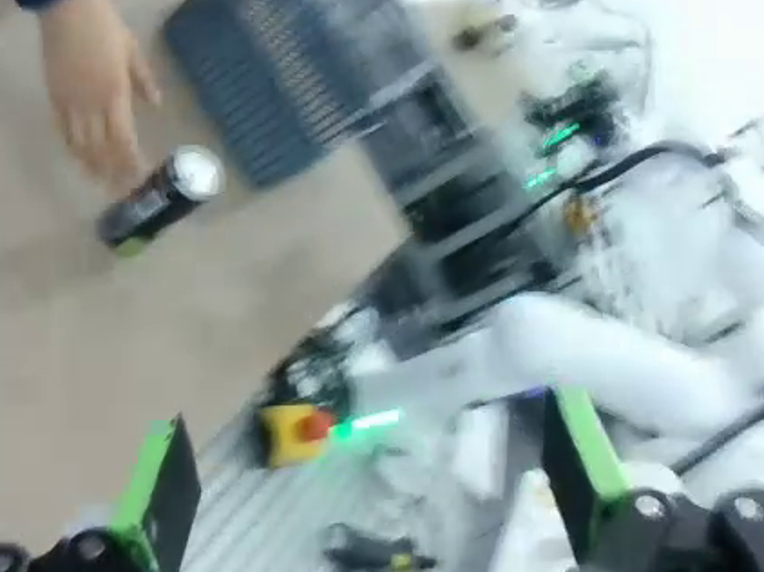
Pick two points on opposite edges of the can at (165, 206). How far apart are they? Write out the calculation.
Actual size ≈ 4.9 cm
Endpoints: (145, 183), (177, 220)
Size in pixels = sqrt((177 - 145)^2 + (220 - 183)^2) = 49 px
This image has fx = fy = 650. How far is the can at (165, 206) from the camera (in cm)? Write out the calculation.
Depth = focal length * actual size / size in pixels = 650 * 4.9 / 49 = 65.0 cm
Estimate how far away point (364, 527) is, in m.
0.966
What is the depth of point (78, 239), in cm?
62.8
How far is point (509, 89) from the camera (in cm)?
303.1
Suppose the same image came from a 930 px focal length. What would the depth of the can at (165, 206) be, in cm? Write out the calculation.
Depth = focal length * actual size / size in pixels = 930 * 4.9 / 49 = 93.0 cm
